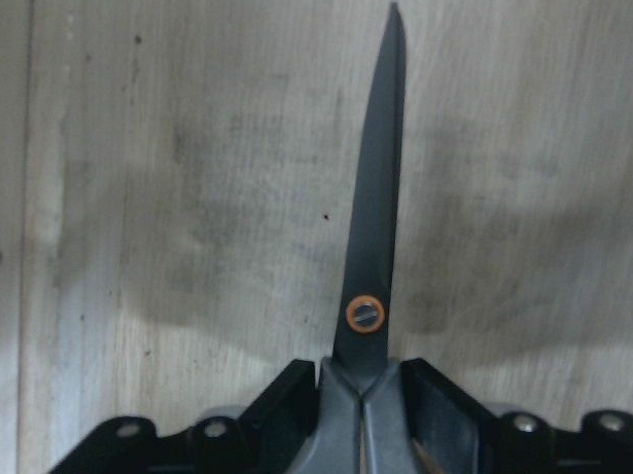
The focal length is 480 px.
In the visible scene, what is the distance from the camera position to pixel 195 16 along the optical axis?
14.2 cm

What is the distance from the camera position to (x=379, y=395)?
13.1cm

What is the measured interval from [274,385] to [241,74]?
0.298ft

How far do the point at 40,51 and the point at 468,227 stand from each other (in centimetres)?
12.5

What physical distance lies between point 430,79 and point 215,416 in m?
0.110

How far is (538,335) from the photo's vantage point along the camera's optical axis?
154mm

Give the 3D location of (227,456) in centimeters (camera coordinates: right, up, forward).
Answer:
(-1.7, -4.2, 9.1)

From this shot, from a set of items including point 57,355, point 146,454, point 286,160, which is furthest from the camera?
point 286,160

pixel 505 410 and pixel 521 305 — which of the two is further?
pixel 521 305

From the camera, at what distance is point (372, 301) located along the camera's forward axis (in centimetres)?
13.4

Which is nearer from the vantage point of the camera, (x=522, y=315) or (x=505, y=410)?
(x=505, y=410)

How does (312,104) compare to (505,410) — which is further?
(312,104)

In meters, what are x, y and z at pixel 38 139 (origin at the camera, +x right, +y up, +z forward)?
(-0.066, 0.023, 0.113)

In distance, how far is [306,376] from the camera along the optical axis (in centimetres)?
12.9

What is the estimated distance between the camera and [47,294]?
122 millimetres

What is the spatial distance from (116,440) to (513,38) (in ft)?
0.482

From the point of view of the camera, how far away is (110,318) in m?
0.153

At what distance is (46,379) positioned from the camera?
0.126m

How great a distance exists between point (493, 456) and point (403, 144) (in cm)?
8.9

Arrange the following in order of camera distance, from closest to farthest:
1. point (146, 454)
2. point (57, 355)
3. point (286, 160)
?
1. point (146, 454)
2. point (57, 355)
3. point (286, 160)

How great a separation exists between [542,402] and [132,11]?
17.8cm

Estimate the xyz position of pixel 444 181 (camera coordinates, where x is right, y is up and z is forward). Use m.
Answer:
(0.040, 0.017, 0.147)

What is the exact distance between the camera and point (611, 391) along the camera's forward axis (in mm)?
157
